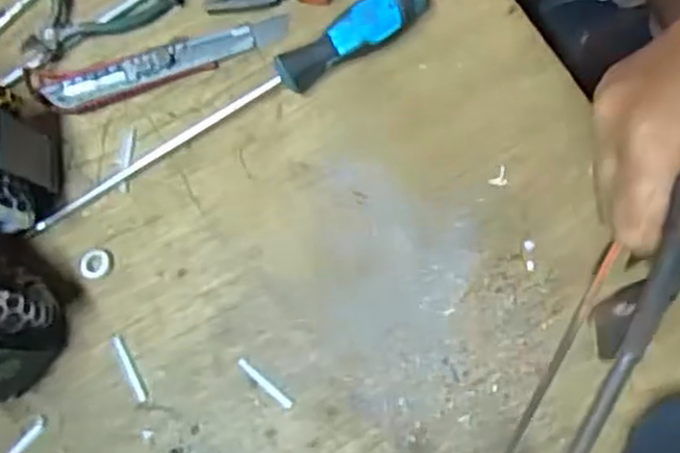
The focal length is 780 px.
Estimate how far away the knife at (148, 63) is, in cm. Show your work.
Edges: (43, 102), (288, 27)
Actual span across the line of sight ≈ 17.6 cm
Span in the image = √((288 − 43)² + (102 − 27)²) = 256 px
Depth = focal length × actual span ÷ span in the image = 780 × 17.6 ÷ 256 = 53.6 cm
